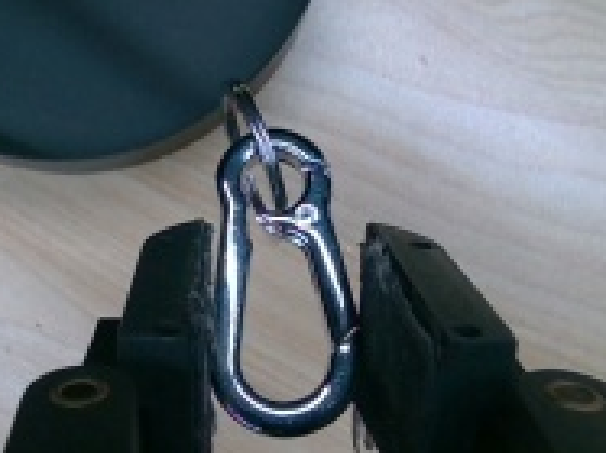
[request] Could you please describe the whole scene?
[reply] A shiny silver carabiner with a ring through its top sits between two black gripper jaws. Behind it is a pale surface with a wood-grain look, and part of a dark, rounded object is visible at the upper left.
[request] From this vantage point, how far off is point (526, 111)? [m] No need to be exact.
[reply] 0.23 m
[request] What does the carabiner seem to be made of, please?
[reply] Shiny metal
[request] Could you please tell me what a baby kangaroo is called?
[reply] A baby kangaroo is called a joey.
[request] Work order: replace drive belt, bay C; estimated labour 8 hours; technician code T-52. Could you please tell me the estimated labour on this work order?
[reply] The estimated labour is 8 hours.
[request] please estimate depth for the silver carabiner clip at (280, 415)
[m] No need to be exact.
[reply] 0.09 m
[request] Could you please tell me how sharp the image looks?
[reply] Somewhat blurry and low-resolution
